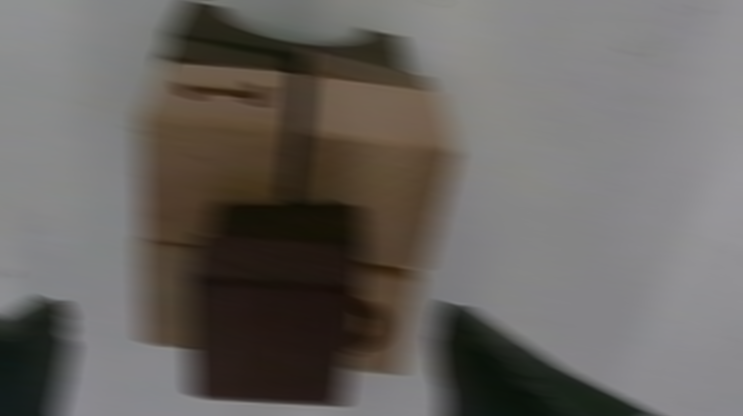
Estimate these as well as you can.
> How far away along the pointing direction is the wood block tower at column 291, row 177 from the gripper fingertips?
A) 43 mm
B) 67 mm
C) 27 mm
C)
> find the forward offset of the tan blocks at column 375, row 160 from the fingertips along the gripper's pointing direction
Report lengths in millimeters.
25 mm
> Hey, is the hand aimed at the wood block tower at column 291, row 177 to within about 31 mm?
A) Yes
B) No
A)
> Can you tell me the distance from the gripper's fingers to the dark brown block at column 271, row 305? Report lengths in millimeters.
14 mm
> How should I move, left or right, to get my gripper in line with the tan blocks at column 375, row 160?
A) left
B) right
B)
